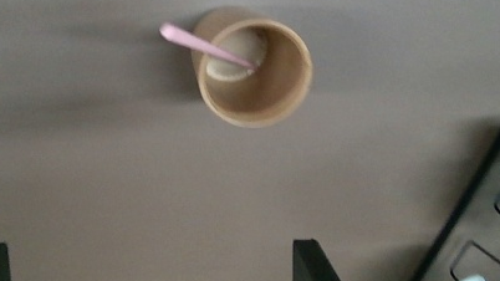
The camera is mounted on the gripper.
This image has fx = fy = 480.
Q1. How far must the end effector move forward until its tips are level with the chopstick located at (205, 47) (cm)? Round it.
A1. 17 centimetres

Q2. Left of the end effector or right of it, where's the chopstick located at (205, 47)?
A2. right

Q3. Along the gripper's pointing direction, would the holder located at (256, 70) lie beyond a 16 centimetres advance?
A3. yes

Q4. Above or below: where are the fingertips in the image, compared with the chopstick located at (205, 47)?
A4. below

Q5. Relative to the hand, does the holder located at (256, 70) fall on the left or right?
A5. right

